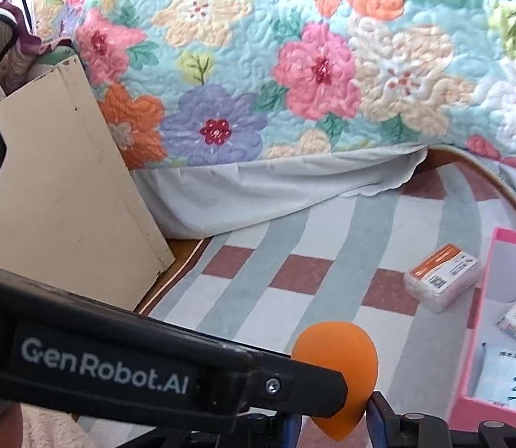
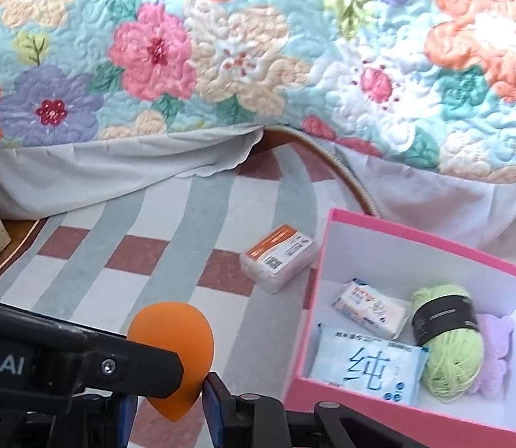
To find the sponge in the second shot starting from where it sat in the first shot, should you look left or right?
Left.
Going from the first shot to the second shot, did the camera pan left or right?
Right.
